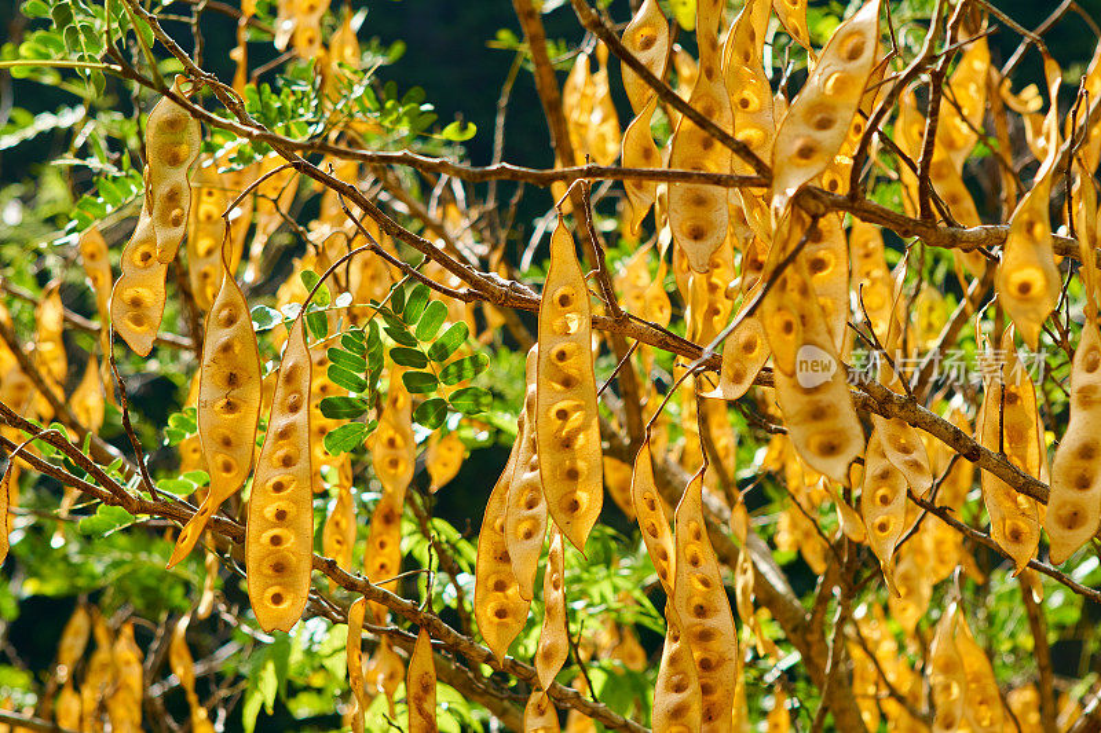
Width across the flat seed pod at pixel x=569, y=396, please.
A) 1.3 centimeters
B) 2.5 centimeters
Answer:
B
Work out how long the flat seed pod at pixel x=569, y=396 is.
A) 7.7 centimeters
B) 4.1 centimeters
C) 27.3 centimeters
D) 14.5 centimeters
Answer:
D
Please report the distance between the lens and the flat seed pod at pixel x=569, y=396.
A) 35.5 centimeters
B) 126.7 centimeters
C) 18.8 centimeters
D) 67.0 centimeters
Answer:
D
